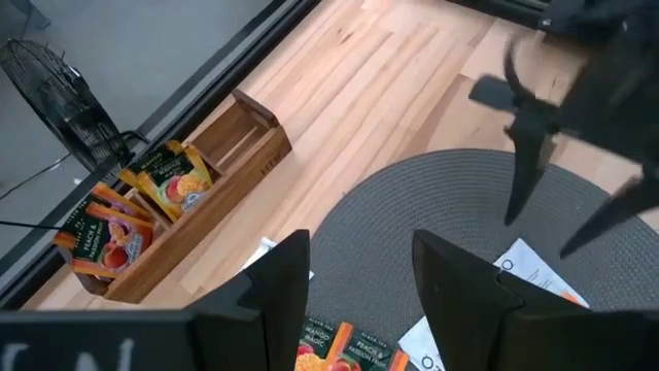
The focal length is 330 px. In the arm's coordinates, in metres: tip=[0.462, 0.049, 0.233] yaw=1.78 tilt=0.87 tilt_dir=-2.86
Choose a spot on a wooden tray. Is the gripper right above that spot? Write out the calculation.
Wooden tray: pixel (241, 142)
Where the gripper would land: (367, 332)
Offset right in the image ≈ -0.141 m
Offset up in the image ≈ 0.216 m
Image right, in the arm's axes = (cos(yaw), sin(yaw)) = (cos(1.78), sin(1.78)) = (-0.208, 0.978)
Image up, in the arm's axes = (-sin(yaw), cos(yaw)) = (-0.978, -0.208)
Move = offset right × image right + offset up × image up = -0.141 × (-0.208, 0.978) + 0.216 × (-0.978, -0.208) = (-0.182, -0.183) m
Target = tip + move = (0.462, 0.049) + (-0.182, -0.183) = (0.280, -0.134) m
Distance to move = √((-0.182)² + (-0.183)²) = 0.258 m
Lined up (within 0.02 m)? 0.258 ≥ 0.02, so no
